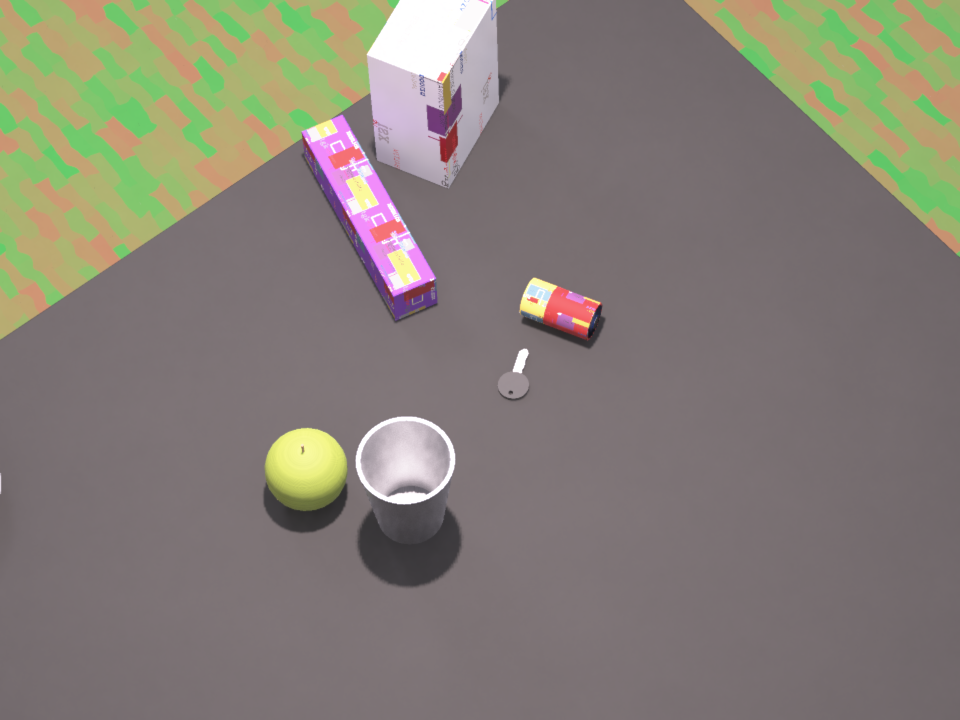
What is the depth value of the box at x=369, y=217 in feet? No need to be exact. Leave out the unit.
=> 8
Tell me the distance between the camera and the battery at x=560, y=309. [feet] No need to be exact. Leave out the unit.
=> 8
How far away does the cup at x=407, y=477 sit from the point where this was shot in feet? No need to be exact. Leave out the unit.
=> 8
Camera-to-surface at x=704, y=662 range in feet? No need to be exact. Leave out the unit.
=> 7
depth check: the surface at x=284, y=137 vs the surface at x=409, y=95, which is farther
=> surface at x=284, y=137
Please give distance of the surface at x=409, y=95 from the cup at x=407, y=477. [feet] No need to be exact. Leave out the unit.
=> 1
